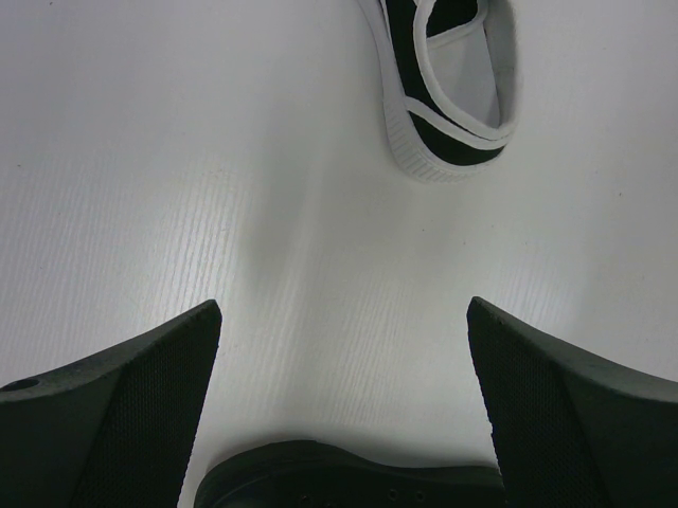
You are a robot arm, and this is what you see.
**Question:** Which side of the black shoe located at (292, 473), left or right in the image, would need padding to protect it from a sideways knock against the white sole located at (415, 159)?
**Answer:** Right

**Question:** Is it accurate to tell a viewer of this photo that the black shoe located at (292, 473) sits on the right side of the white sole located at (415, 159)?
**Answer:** No

